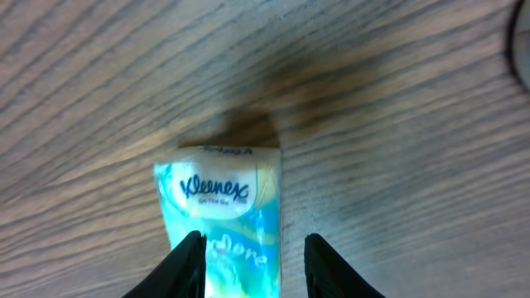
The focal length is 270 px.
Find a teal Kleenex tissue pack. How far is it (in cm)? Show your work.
Location: (218, 181)
Opposite edges: (165, 222), (279, 222)
Span in the image = 279 - 165 = 114 px
True span ~ 4.8 cm
Depth = focal length * true span / span in the image = 270 * 4.8 / 114 = 11.4 cm
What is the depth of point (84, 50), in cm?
12.2
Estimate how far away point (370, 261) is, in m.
0.147
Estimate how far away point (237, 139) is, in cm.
13.1
